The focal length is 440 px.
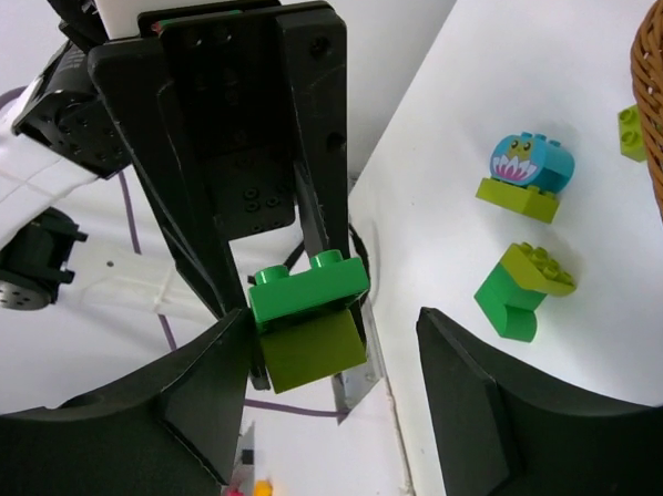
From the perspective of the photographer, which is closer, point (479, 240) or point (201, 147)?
point (201, 147)

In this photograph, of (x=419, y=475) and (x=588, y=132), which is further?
(x=419, y=475)

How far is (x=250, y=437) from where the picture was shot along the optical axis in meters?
0.956

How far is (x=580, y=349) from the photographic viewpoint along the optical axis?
0.956 feet

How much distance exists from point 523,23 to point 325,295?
0.432m

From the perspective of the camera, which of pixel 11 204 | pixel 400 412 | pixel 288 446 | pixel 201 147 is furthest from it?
pixel 288 446

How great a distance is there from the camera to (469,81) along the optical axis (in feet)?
1.605

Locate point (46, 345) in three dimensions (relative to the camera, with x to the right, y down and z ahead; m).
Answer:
(-0.713, 0.245, 1.095)

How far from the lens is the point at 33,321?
1.034m

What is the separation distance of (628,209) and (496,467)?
274 mm

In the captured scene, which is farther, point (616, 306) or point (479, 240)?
point (479, 240)

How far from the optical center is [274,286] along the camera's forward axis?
11.4cm

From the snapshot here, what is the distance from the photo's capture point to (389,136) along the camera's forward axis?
0.656 metres

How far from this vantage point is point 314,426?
0.655 meters

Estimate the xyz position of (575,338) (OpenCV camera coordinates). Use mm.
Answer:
(171, 63, 297)

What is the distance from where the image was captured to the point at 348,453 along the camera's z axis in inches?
21.34

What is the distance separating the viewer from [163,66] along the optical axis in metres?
0.137

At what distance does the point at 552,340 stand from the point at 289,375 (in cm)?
25.1

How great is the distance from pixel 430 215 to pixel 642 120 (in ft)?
0.932

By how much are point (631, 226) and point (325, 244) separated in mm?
229

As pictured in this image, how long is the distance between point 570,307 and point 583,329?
19 mm

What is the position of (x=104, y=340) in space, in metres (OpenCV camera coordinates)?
(-0.577, 0.236, 1.116)

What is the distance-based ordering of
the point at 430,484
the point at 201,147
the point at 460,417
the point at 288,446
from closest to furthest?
the point at 460,417
the point at 201,147
the point at 430,484
the point at 288,446
